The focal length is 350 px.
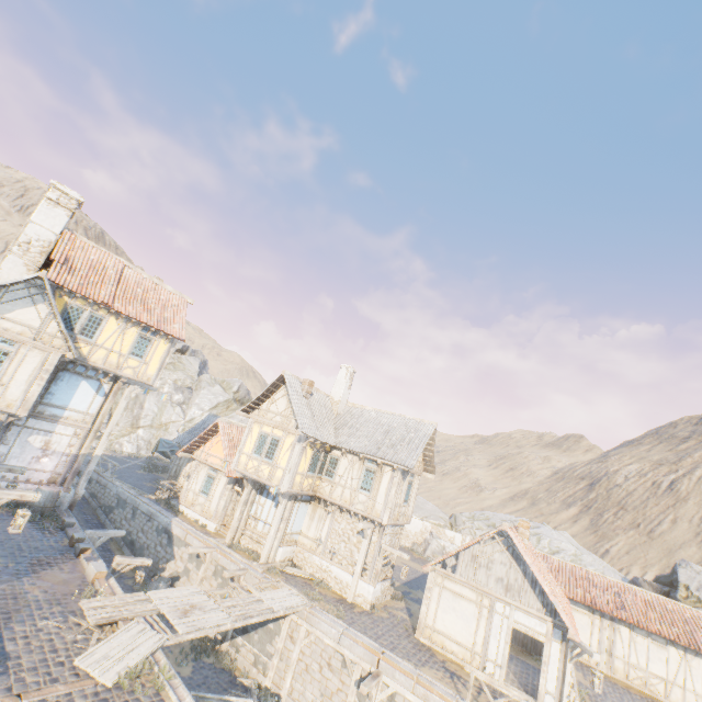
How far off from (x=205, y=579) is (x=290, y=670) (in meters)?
6.28

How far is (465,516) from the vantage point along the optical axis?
120 feet

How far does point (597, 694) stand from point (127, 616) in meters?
20.6

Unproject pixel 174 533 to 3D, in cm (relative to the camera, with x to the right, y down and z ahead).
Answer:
(-1002, 1040, 1998)

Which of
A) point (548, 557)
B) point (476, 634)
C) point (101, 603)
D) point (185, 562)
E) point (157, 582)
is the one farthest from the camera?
point (548, 557)

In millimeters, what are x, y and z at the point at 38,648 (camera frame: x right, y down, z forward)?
(-7745, 7391, 8711)

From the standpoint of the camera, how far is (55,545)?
13.8 m

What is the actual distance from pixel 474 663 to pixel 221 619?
10826mm

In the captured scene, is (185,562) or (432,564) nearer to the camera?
(432,564)

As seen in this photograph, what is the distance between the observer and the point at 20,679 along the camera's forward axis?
7.74 m

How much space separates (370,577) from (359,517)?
286cm

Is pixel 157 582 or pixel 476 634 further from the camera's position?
pixel 157 582

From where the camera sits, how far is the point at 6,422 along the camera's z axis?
15.2 metres

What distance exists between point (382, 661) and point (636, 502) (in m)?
64.0

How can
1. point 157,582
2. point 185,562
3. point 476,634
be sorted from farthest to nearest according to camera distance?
point 185,562 → point 157,582 → point 476,634

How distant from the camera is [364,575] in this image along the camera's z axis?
18.2 metres

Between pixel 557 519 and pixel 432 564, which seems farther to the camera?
pixel 557 519

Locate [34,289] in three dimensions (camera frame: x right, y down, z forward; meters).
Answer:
(-14.17, -2.78, 15.72)

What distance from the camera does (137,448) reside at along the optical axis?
150 feet

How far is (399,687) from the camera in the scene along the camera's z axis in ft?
41.5

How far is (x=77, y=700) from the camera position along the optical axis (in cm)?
770

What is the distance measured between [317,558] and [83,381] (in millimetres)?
15498

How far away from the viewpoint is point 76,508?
75.7ft
